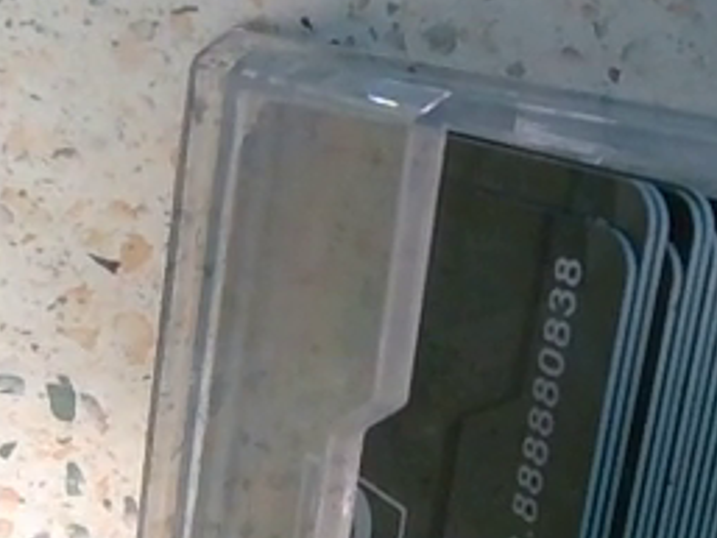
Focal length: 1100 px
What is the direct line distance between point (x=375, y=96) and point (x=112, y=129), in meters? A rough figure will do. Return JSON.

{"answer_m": 0.03}

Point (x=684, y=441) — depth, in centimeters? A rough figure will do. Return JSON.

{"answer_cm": 7}

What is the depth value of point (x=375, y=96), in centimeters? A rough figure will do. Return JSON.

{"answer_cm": 12}

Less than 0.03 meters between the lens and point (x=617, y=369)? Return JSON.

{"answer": false}

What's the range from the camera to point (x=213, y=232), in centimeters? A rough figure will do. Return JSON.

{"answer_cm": 13}

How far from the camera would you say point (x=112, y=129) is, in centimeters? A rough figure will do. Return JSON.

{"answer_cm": 12}

